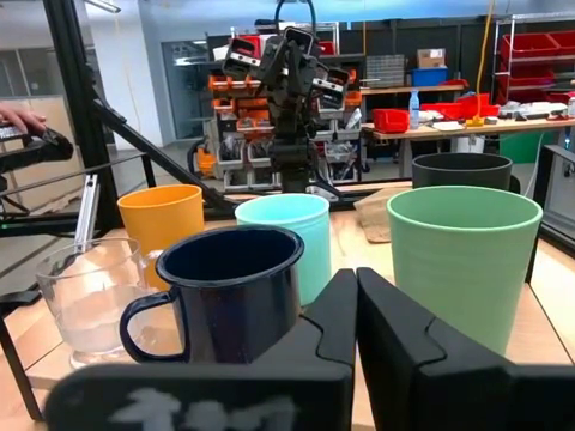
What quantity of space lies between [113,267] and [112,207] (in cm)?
51.7

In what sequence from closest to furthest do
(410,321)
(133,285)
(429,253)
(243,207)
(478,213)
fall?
1. (410,321)
2. (429,253)
3. (478,213)
4. (133,285)
5. (243,207)

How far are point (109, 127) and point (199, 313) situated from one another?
0.574 metres

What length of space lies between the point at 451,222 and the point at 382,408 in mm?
211

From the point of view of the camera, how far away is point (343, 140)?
2.287 meters

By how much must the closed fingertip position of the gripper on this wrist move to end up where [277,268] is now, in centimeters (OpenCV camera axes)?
(-2.5, 1.5, 14.3)

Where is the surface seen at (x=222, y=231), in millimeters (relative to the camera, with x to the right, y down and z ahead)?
(-52, 13, 317)

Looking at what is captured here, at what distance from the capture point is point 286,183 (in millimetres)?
752

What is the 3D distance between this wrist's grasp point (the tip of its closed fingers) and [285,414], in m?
0.075

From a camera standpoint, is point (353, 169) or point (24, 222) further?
point (353, 169)

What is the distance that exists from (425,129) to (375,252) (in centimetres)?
196.1

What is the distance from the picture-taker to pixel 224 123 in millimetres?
2461

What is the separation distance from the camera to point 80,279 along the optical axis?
284mm

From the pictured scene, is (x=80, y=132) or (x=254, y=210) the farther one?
(x=80, y=132)

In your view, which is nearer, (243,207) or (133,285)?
(133,285)

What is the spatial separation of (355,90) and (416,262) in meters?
2.194

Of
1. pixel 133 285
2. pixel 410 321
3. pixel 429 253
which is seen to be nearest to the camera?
pixel 410 321

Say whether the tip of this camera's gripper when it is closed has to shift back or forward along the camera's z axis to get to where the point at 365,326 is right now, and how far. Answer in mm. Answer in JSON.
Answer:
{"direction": "back", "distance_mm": 23}

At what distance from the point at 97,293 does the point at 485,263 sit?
10.38 inches

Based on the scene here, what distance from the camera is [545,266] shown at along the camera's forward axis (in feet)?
1.588

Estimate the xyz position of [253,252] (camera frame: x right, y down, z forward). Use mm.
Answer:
(-27, 29, 315)

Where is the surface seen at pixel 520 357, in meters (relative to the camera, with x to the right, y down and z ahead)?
(0.173, 0.105, 0.273)

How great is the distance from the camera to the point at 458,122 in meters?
2.390

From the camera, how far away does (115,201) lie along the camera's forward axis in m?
0.769

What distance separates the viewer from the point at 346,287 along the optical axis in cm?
8.8

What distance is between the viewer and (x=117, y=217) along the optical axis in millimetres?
778

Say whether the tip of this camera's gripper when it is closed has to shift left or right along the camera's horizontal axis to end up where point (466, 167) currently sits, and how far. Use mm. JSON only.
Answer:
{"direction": "right", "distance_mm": 131}
